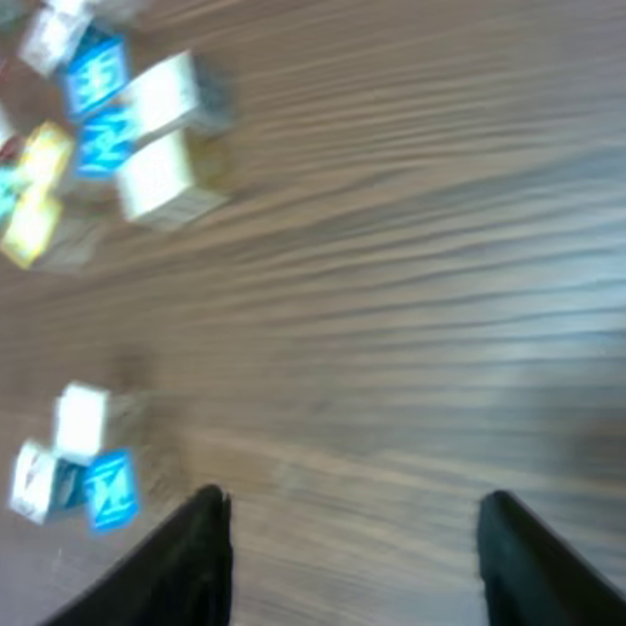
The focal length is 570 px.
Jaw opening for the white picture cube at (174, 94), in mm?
approximately 31 millimeters
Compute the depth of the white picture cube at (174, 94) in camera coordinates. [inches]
approximately 10.0 inches
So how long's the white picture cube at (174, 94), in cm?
approximately 4.4 centimeters
